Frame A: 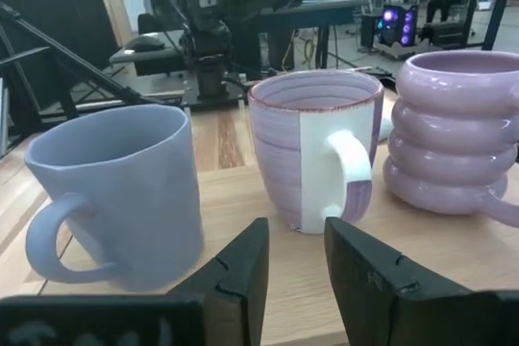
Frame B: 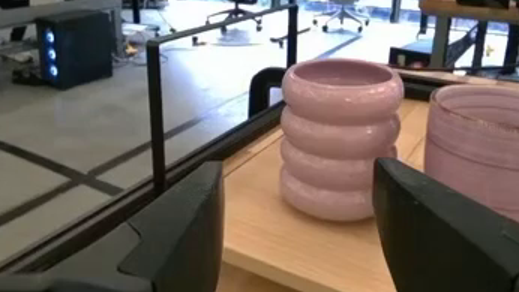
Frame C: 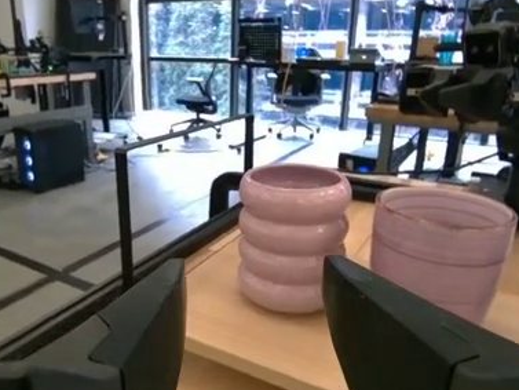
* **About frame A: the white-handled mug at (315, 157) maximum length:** 11.9cm
